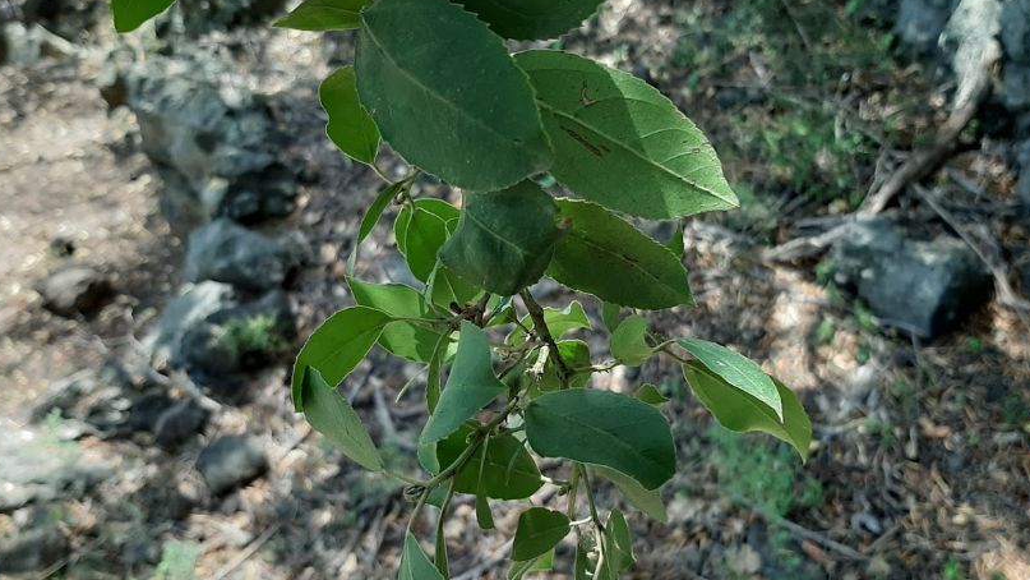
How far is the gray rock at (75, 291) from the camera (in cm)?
314.1
